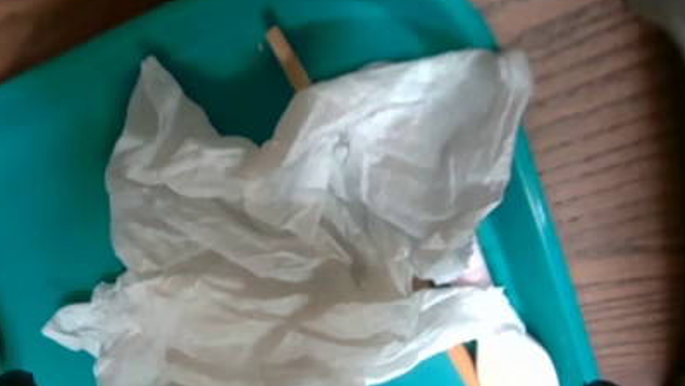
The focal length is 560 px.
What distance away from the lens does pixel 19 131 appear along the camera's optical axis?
165 mm

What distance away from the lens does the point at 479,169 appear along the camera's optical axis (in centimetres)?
13.5

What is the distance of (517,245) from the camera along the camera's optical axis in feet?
0.573

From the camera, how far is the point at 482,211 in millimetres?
135

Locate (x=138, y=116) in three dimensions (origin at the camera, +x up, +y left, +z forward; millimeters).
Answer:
(21, 56, 151)

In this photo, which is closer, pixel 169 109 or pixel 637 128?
pixel 169 109

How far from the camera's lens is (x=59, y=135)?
16.7cm

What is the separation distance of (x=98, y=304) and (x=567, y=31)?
6.66 inches

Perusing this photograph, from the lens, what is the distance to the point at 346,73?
0.157 metres

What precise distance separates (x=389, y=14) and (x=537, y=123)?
5.7 centimetres

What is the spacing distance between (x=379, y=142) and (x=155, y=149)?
6.1 centimetres

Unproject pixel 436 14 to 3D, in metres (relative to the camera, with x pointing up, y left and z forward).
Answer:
(0.044, -0.023, 0.141)

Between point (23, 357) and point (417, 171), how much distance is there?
17.8cm

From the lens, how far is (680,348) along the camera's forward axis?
212mm

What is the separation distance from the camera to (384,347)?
16.1cm

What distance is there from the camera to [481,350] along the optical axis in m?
0.198

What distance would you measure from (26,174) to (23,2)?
0.054m

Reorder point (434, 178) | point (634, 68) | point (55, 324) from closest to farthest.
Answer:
point (434, 178) < point (634, 68) < point (55, 324)

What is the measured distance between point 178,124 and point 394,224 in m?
0.063

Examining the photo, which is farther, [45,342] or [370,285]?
[45,342]

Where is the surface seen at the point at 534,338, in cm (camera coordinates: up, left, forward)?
(-5.1, -6.7, 20.0)

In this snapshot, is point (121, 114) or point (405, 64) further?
point (121, 114)

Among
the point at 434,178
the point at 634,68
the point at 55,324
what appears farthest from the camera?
the point at 55,324
